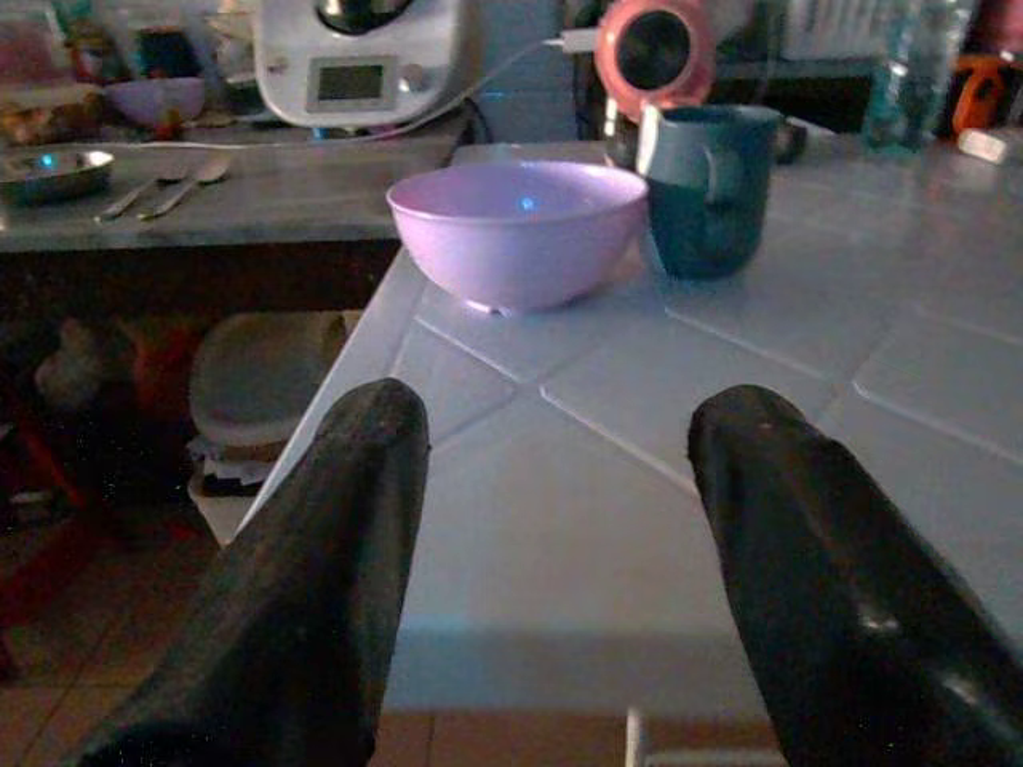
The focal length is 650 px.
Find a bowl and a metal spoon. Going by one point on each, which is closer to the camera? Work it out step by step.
Bowl: at (509, 235), depth ≈ 31.9 cm
Metal spoon: at (211, 171), depth ≈ 74.4 cm
Comparison: 31.9 < 74.4
Closer: bowl
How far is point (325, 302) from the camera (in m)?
0.565
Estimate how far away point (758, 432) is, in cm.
8.4
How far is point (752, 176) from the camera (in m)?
0.356
